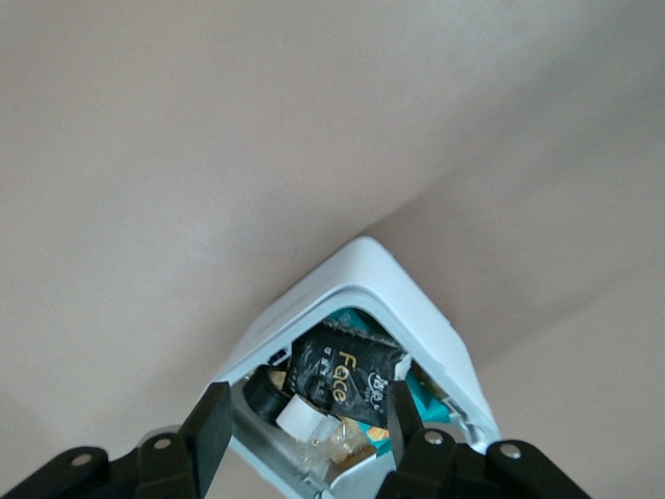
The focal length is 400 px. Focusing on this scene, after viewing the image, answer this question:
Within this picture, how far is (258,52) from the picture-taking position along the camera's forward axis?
290 millimetres

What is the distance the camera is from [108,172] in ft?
1.099

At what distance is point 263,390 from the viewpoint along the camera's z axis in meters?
0.245

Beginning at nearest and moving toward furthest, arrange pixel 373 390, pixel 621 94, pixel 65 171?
pixel 373 390 < pixel 621 94 < pixel 65 171

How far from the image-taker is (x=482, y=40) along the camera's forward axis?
0.271 meters

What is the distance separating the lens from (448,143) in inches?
11.67

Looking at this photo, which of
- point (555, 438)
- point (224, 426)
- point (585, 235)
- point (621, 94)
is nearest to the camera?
point (224, 426)

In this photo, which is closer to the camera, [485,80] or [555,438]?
[485,80]

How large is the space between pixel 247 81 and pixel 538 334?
1.021ft

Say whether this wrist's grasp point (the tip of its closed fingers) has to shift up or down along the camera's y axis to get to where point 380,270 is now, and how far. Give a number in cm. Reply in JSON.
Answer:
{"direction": "up", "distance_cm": 4.7}

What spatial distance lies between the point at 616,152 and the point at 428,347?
0.203 m

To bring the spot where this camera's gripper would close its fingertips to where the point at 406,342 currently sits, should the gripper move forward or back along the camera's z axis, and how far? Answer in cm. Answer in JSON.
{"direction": "forward", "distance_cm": 5.9}

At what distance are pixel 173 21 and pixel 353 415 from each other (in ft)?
0.979

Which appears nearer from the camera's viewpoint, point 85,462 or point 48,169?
point 85,462

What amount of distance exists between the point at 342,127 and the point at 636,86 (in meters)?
0.202

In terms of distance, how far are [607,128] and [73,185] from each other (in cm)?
42.3

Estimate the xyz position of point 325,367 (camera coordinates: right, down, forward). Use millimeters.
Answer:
(-5, 67, 233)

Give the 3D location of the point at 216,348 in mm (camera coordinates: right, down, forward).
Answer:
(-113, 93, 383)

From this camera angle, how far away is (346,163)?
0.310 metres

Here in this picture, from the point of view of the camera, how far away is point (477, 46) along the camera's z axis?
27.3cm

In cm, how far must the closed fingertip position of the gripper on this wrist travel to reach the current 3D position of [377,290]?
7.8

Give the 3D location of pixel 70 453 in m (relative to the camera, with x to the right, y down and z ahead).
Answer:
(-0.069, 0.053, 0.104)

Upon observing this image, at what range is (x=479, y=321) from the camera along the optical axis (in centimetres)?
34.2

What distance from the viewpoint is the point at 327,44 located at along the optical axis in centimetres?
28.3

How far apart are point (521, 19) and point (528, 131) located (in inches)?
2.89

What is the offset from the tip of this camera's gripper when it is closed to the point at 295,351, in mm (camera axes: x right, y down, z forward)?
(-13, 0, 74)

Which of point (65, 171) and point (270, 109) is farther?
point (65, 171)
